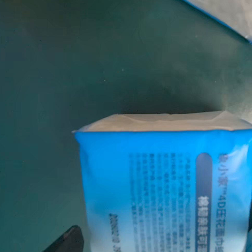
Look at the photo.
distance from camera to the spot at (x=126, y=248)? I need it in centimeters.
Around 9.3 centimeters
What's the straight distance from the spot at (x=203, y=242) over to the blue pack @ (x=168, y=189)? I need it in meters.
Around 0.032 meters
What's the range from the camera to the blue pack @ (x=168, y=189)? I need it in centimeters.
Around 8.0 centimeters
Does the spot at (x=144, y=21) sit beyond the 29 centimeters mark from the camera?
No
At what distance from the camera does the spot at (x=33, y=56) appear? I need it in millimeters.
Around 162 millimeters
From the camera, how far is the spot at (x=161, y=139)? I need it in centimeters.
Around 7.6 centimeters
